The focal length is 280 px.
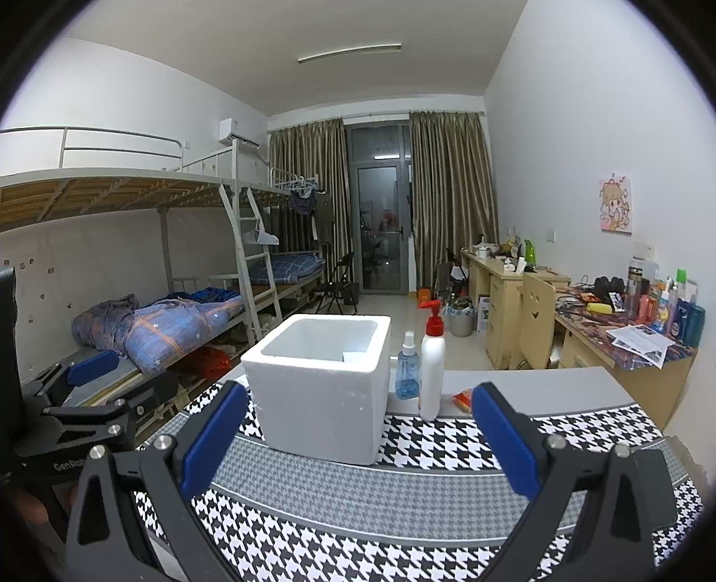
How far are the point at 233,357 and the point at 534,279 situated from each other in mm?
2185

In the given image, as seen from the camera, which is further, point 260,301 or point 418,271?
point 418,271

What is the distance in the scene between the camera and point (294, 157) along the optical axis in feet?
12.24

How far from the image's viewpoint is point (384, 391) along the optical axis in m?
0.39

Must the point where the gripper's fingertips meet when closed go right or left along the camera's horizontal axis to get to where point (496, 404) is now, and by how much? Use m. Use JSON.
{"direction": "right", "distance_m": 0.052}

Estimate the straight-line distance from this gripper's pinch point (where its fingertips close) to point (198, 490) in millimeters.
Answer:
89

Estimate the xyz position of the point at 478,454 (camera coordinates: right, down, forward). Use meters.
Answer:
(0.174, 0.216, 0.330)

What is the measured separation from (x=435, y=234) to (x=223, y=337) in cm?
294.5

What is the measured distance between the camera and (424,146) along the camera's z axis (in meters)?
3.31

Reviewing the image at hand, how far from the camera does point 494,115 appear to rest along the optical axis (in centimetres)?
265.3

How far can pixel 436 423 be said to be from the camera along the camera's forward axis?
412 millimetres

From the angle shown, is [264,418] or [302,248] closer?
[264,418]

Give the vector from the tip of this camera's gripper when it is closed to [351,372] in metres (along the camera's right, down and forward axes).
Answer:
(-0.008, 0.036, 0.162)

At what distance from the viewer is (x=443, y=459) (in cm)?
33.4

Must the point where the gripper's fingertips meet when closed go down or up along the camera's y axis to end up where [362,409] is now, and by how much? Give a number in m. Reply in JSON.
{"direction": "down", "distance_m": 0.084}

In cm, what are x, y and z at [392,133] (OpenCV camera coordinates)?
(51.2, -256.3, 350.6)

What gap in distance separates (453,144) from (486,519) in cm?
406.9

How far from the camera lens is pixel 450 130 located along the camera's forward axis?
3.16 m

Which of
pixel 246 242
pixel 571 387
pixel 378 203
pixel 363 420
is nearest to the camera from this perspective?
pixel 363 420

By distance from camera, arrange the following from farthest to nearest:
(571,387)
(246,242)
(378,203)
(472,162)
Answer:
(378,203) → (472,162) → (246,242) → (571,387)

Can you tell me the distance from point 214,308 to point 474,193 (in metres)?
3.45

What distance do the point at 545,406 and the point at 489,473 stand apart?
206 mm

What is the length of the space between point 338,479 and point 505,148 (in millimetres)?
3585

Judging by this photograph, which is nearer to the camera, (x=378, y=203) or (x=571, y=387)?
(x=571, y=387)

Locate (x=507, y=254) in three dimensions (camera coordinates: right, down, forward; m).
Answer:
(1.578, -0.533, 2.567)

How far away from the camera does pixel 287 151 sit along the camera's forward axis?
3.73 m

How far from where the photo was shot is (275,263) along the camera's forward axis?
3.54 m
